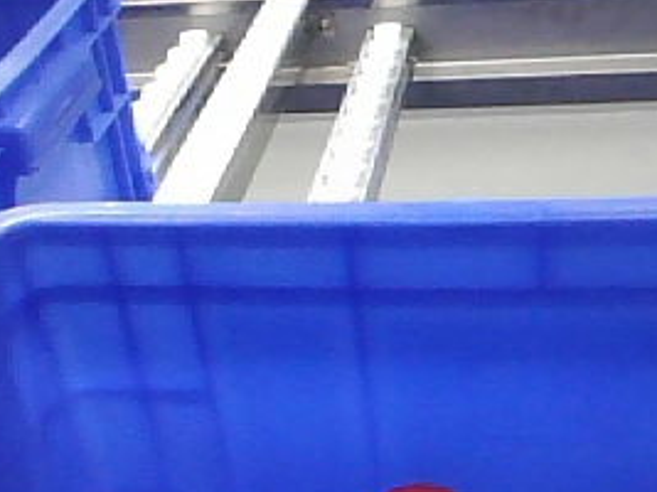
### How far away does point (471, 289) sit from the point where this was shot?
440mm

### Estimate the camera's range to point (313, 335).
462mm

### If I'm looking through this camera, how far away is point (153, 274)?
460mm

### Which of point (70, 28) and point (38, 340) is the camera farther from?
point (70, 28)

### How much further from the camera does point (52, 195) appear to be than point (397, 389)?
184mm

